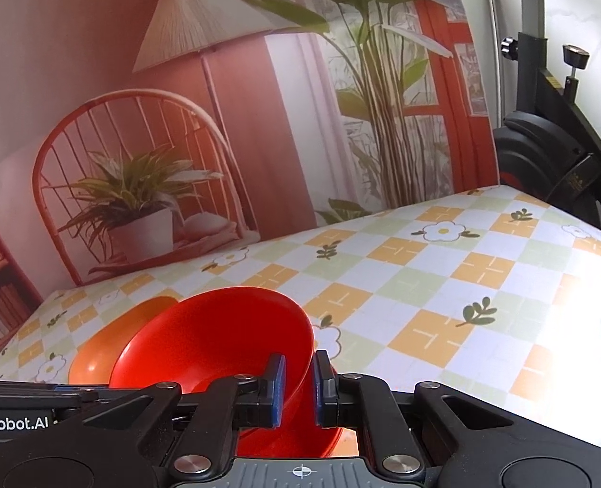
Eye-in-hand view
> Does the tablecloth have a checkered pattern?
Yes, it does.
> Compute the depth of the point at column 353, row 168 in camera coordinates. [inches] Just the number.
26.0
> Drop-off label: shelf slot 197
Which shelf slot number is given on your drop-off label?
Slot 197
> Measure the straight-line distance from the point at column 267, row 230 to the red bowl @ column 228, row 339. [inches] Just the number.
20.1
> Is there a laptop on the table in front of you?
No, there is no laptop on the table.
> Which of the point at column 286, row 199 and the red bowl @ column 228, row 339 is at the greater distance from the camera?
point at column 286, row 199
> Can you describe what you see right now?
My black gripper is at a red bowl, with an orange object beside it, on a checkered floral tablecloth in front of a backdrop showing a chair and potted plants.
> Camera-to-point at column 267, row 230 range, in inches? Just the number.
27.7
